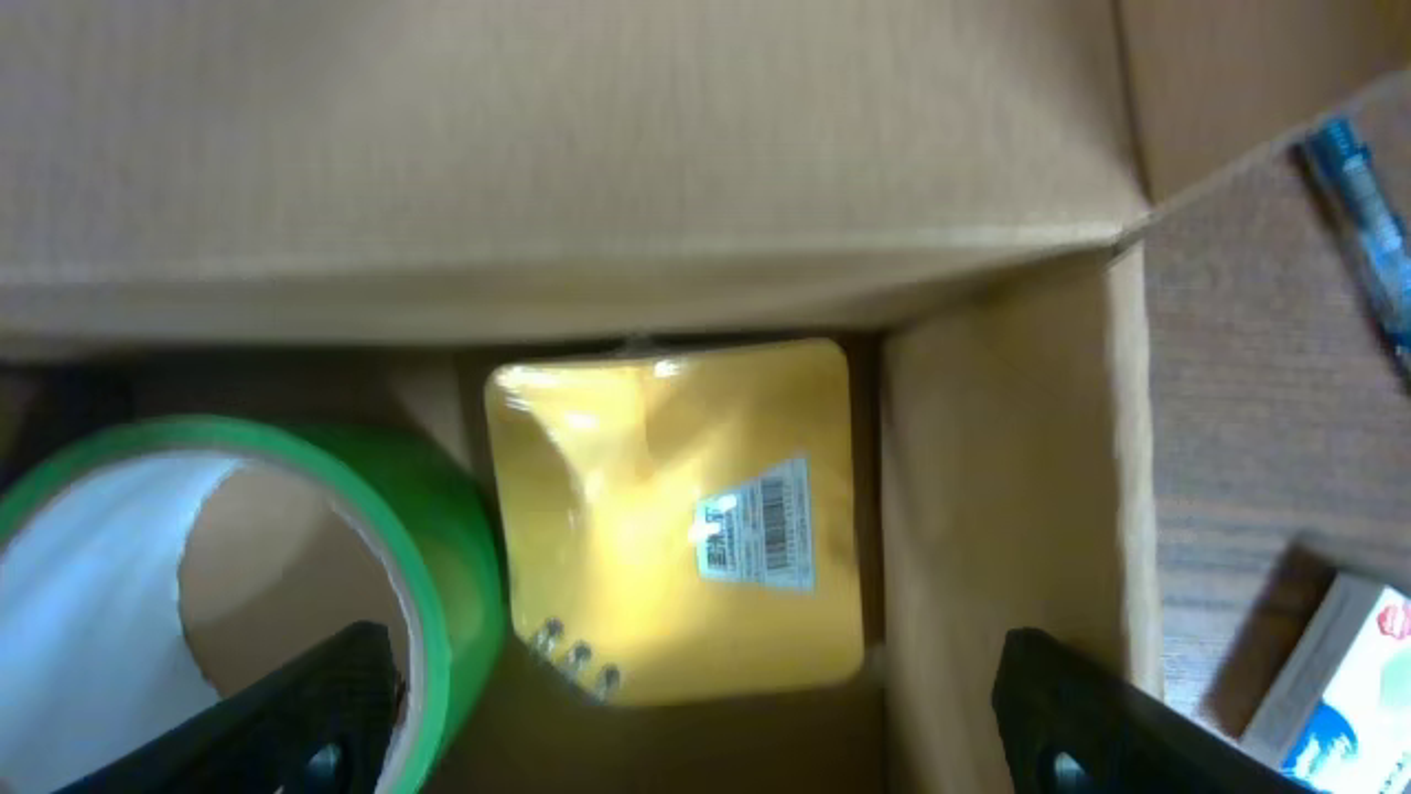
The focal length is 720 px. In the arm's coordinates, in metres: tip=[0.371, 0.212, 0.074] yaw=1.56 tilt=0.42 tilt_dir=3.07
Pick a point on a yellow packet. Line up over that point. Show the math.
Yellow packet: at (686, 541)
Spot straight below the gripper: (692, 553)
Gap right in the picture ≈ -0.001 m
Gap up in the picture ≈ 0.003 m
Picture right, in the arm's axes = (cos(yaw), sin(yaw)) = (cos(1.56), sin(1.56)) = (0.011, 1.000)
Picture up, in the arm's axes = (-sin(yaw), cos(yaw)) = (-1.000, 0.011)
Move = gap right × picture right + gap up × picture up = -0.001 × (0.011, 1.000) + 0.003 × (-1.000, 0.011) = (-0.003, -0.001) m
New position = tip + move = (0.371, 0.212) + (-0.003, -0.001) = (0.368, 0.211) m
Distance to move = √((-0.003)² + (-0.001)²) = 0.003 m
Already lined up (within 0.02 m)? 0.003 < 0.02, so yes
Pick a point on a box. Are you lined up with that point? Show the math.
Box: at (1004, 508)
Spot straight below the gripper: (692, 553)
Gap right in the picture ≈ 0.049 m
Gap up in the picture ≈ 0.018 m
Picture right, in the arm's axes = (cos(yaw), sin(yaw)) = (cos(1.56), sin(1.56)) = (0.011, 1.000)
Picture up, in the arm's axes = (-sin(yaw), cos(yaw)) = (-1.000, 0.011)
Move = gap right × picture right + gap up × picture up = 0.049 × (0.011, 1.000) + 0.018 × (-1.000, 0.011) = (-0.017, 0.049) m
New position = tip + move = (0.371, 0.212) + (-0.017, 0.049) = (0.354, 0.261) m
Distance to move = √((-0.017)² + 0.049²) = 0.052 m
Lined up (within 0.02 m)? 0.052 ≥ 0.02, so no
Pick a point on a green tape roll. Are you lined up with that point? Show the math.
Green tape roll: at (453, 576)
Spot straight below the gripper: (692, 553)
Gap right in the picture ≈ -0.046 m
Gap up in the picture ≈ 0.000 m
Picture right, in the arm's axes = (cos(yaw), sin(yaw)) = (cos(1.56), sin(1.56)) = (0.011, 1.000)
Picture up, in the arm's axes = (-sin(yaw), cos(yaw)) = (-1.000, 0.011)
Move = gap right × picture right + gap up × picture up = -0.046 × (0.011, 1.000) + 0.000 × (-1.000, 0.011) = (-0.001, -0.046) m
New position = tip + move = (0.371, 0.212) + (-0.001, -0.046) = (0.370, 0.166) m
Distance to move = √((-0.001)² + (-0.046)²) = 0.046 m
Lined up (within 0.02 m)? 0.046 ≥ 0.02, so no
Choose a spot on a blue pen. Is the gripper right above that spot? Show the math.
Blue pen: at (1356, 188)
Spot straight below the gripper: (692, 553)
Gap right in the picture ≈ 0.163 m
Gap up in the picture ≈ 0.087 m
Picture right, in the arm's axes = (cos(yaw), sin(yaw)) = (cos(1.56), sin(1.56)) = (0.011, 1.000)
Picture up, in the arm's axes = (-sin(yaw), cos(yaw)) = (-1.000, 0.011)
Move = gap right × picture right + gap up × picture up = 0.163 × (0.011, 1.000) + 0.087 × (-1.000, 0.011) = (-0.085, 0.164) m
New position = tip + move = (0.371, 0.212) + (-0.085, 0.164) = (0.286, 0.376) m
Distance to move = √((-0.085)² + 0.164²) = 0.185 m
Lined up (within 0.02 m)? 0.185 ≥ 0.02, so no
